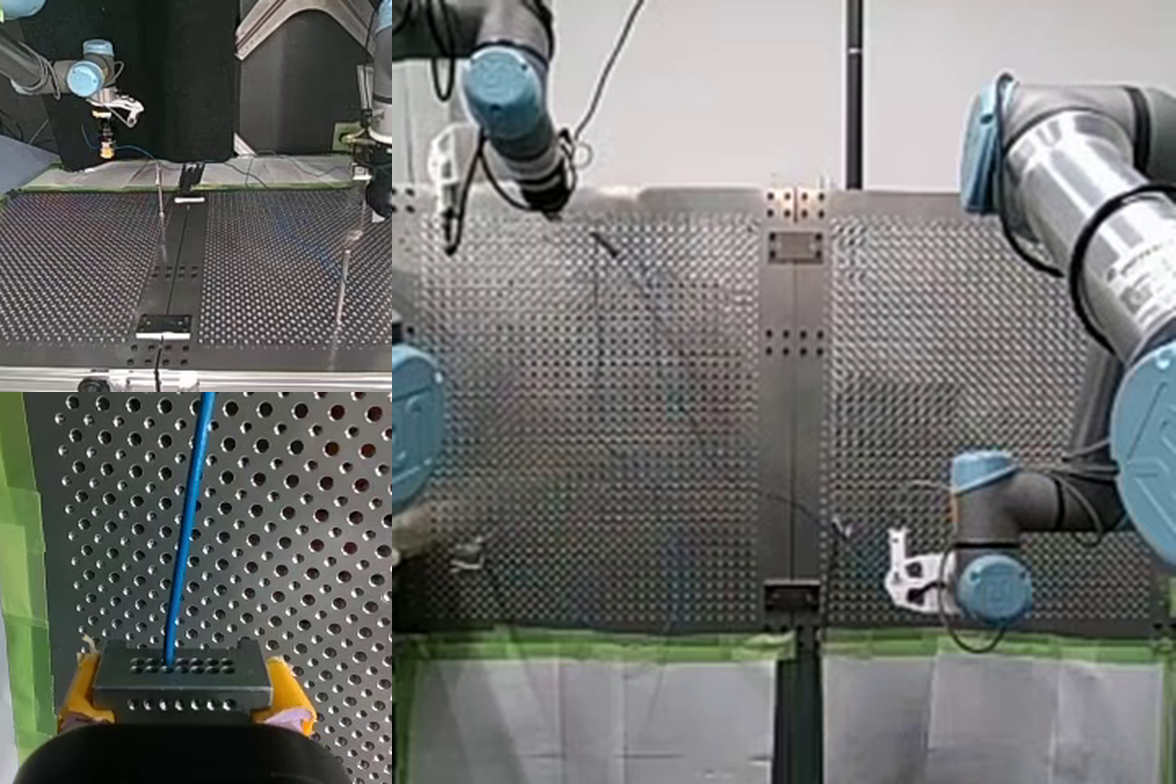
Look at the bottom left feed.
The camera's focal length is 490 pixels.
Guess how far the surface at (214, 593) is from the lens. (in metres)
0.353 meters
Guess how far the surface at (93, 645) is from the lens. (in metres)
0.395 meters
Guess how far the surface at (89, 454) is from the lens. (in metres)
0.327 meters
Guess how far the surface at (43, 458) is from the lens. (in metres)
0.333 meters
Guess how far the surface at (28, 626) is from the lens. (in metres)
0.402 meters
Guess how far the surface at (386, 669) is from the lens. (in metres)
0.352 meters
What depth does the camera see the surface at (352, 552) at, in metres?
0.321 meters
